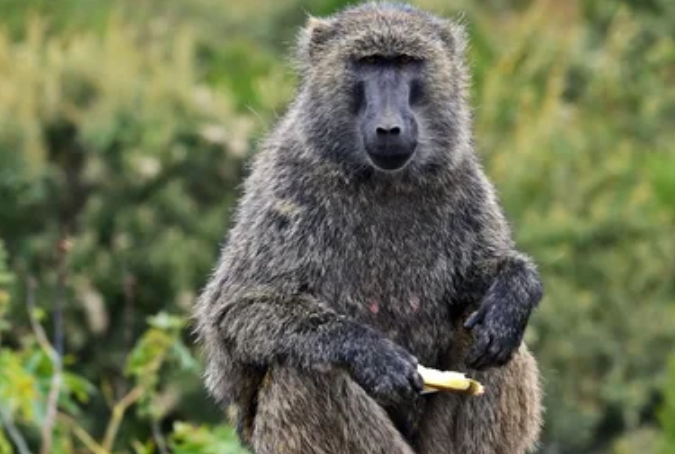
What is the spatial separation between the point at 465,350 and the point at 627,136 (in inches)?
722

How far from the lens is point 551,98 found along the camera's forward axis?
17318 mm

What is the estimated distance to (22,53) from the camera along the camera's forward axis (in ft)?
46.7

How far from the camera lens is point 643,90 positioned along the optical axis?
2268 cm

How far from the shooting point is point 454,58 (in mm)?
5572

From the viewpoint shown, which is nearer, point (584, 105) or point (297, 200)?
point (297, 200)

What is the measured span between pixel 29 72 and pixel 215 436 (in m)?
6.92

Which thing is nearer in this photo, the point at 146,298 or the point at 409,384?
the point at 409,384

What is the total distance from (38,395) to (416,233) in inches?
92.6

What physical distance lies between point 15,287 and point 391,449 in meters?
6.59

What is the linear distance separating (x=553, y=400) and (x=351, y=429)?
10.7m

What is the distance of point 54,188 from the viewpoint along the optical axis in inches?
489

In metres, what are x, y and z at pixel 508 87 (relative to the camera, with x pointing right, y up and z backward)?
(1.77, 1.44, -18.05)

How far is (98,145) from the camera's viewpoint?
1266 centimetres

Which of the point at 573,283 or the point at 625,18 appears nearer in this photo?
the point at 573,283

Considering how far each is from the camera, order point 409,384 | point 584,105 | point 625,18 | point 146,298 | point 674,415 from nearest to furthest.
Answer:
point 409,384 < point 146,298 < point 674,415 < point 584,105 < point 625,18

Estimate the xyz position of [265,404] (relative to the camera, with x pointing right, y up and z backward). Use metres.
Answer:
(-0.21, -0.51, -5.03)

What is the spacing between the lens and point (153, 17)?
128ft

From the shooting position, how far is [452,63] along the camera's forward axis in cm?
552

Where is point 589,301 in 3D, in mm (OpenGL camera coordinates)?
(2267, -673, -15671)

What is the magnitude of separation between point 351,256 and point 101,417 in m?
5.79

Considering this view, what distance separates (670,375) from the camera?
15.8 metres

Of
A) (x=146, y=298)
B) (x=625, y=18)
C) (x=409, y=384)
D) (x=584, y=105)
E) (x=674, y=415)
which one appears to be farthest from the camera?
(x=625, y=18)
